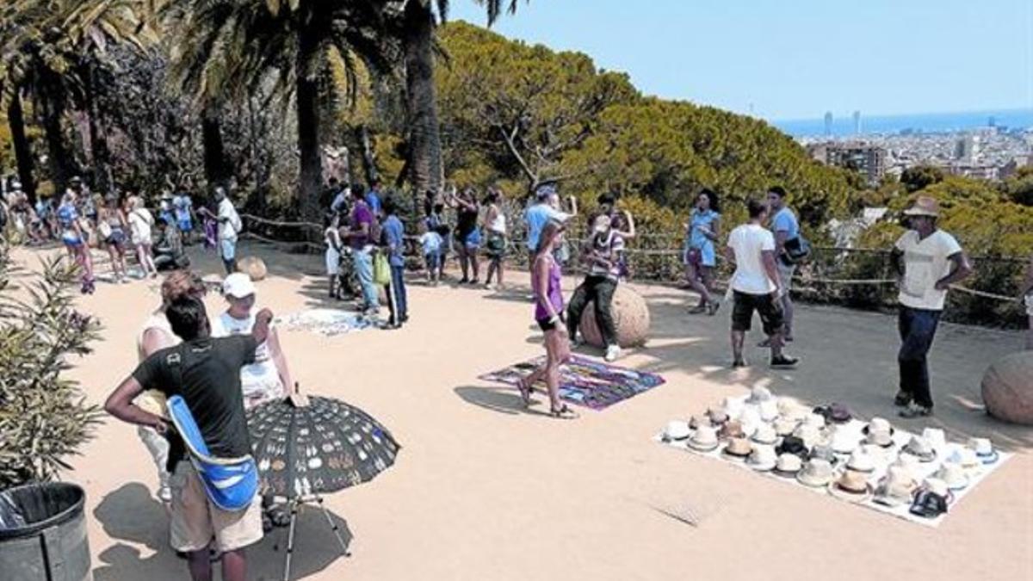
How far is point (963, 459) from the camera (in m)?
6.301
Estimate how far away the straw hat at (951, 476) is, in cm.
602.7
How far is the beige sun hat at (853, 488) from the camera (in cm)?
594.9
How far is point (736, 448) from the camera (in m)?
6.598
